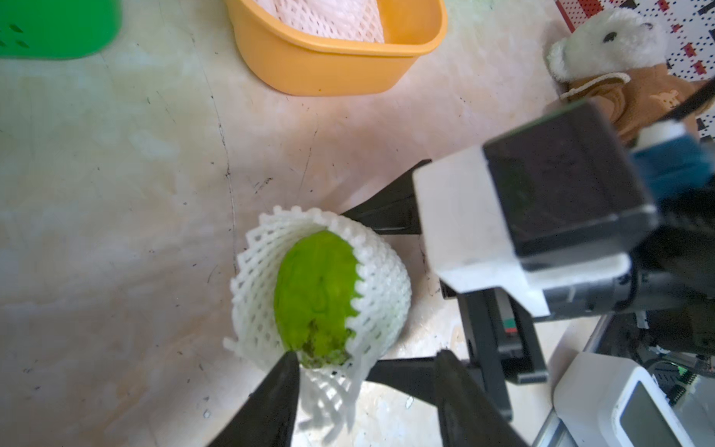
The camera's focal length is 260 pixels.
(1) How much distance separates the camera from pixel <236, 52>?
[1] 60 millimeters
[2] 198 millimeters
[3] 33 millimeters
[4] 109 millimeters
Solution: 2
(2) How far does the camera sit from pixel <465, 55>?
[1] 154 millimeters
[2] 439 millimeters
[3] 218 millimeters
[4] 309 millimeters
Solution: 4
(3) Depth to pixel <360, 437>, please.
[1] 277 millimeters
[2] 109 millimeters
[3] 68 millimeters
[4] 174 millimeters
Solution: 4
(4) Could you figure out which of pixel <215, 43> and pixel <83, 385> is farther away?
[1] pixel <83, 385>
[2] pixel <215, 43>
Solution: 2
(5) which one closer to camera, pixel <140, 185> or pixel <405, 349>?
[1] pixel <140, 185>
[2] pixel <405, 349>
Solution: 1
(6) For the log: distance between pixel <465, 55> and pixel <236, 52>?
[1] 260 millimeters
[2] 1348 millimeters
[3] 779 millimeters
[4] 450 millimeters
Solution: 1
